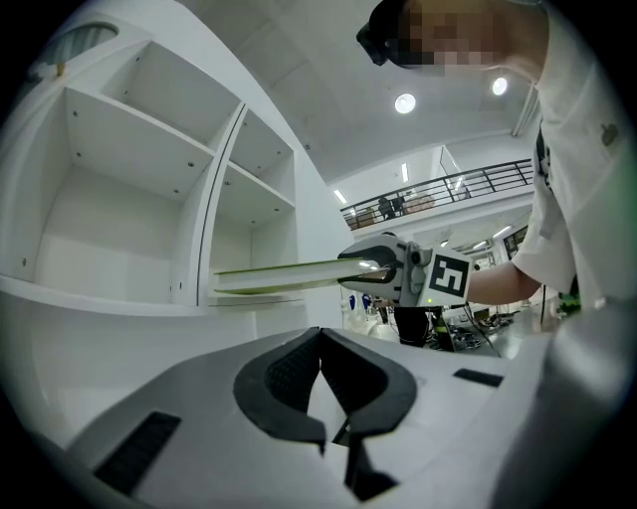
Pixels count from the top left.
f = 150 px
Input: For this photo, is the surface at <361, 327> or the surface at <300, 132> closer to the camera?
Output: The surface at <361, 327>, by the look of it.
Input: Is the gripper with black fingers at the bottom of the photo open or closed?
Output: It looks closed, with its fingertips together.
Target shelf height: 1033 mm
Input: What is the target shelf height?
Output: 1033 mm
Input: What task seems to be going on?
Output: Moving a thin, flat item at a shelf
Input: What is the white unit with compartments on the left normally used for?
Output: Storing or displaying things
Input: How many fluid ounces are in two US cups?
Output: Two US cups hold 16 US fluid ounces.
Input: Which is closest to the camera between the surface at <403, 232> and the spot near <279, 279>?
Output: Should be the spot near <279, 279>.
